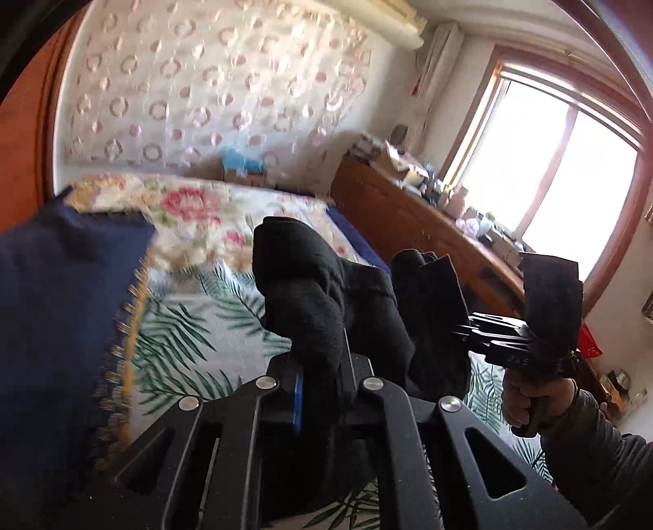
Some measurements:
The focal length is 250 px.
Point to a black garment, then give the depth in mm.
(310, 285), 114 mm
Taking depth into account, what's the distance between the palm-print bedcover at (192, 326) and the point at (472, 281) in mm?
About 1327 mm.
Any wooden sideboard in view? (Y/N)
Y.
